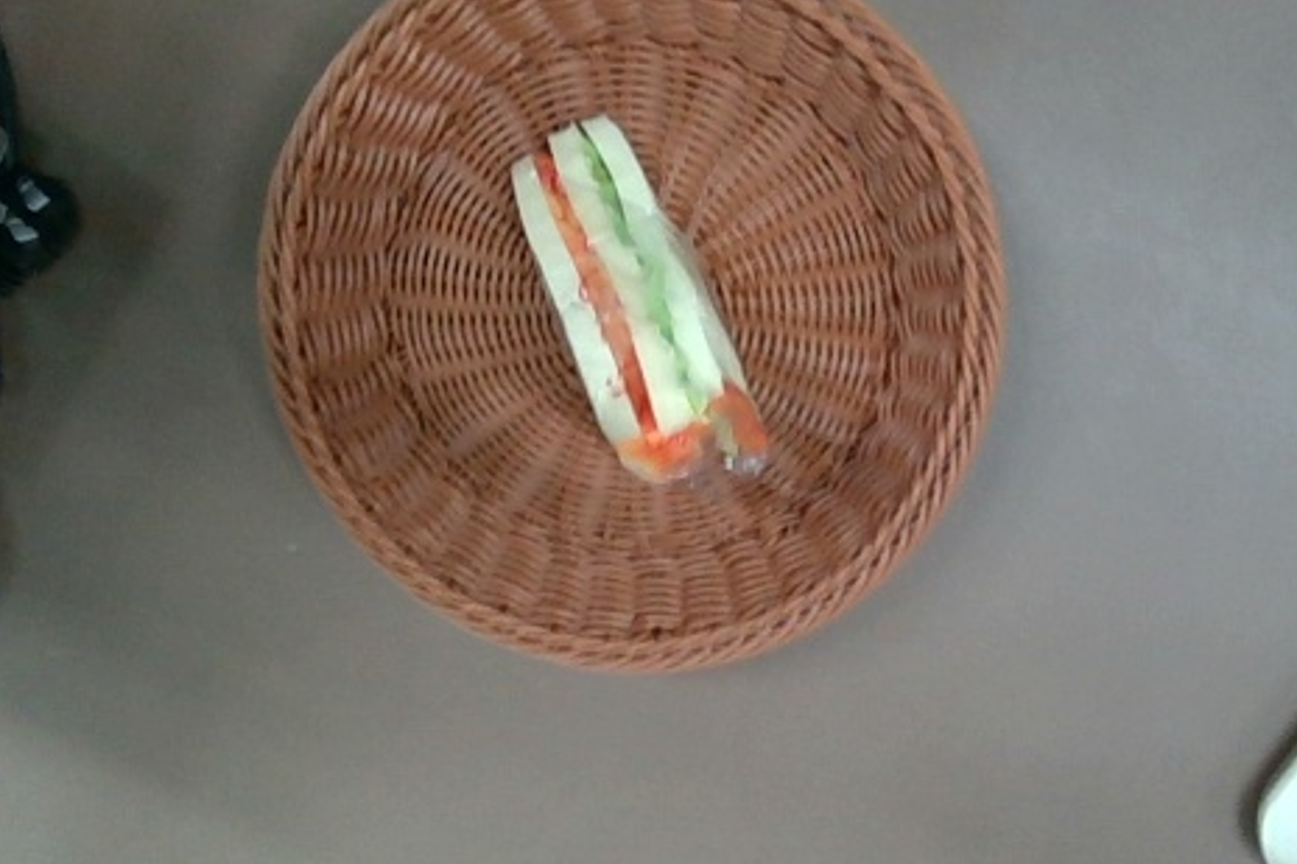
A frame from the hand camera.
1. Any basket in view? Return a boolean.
true
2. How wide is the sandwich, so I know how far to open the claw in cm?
5.1 cm
